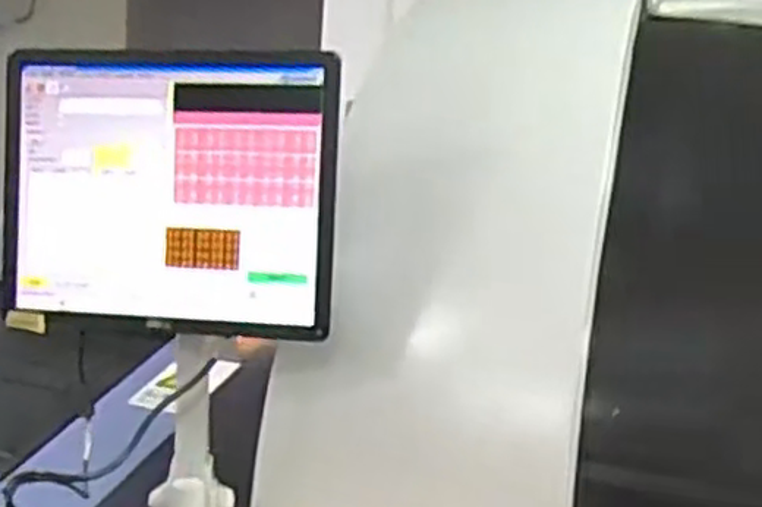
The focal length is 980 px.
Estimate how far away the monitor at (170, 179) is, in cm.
107.0
